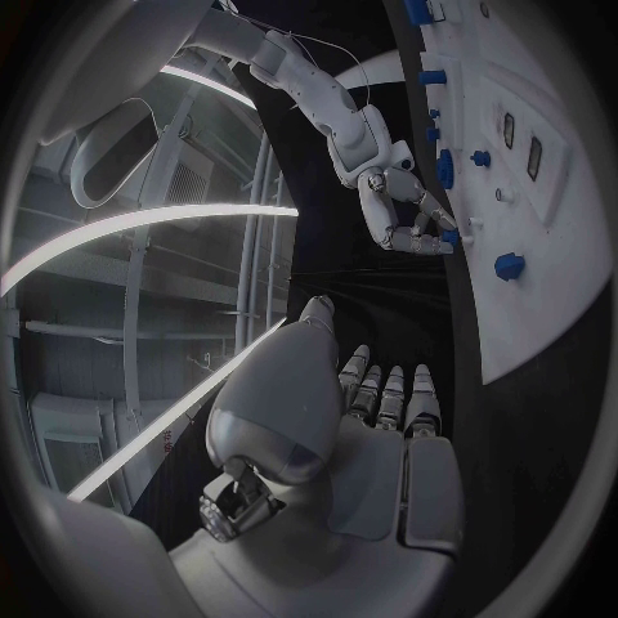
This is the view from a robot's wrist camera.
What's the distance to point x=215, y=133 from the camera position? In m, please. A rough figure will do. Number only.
1.9
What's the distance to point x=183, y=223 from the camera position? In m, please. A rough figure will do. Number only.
1.8
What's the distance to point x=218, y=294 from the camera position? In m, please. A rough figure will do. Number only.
2.0
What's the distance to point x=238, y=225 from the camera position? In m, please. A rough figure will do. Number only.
2.3
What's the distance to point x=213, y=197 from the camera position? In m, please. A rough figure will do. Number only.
2.2
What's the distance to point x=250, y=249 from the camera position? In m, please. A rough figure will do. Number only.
2.1
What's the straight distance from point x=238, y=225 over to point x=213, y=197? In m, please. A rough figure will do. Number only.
0.6
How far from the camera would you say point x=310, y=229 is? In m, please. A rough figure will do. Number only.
1.6
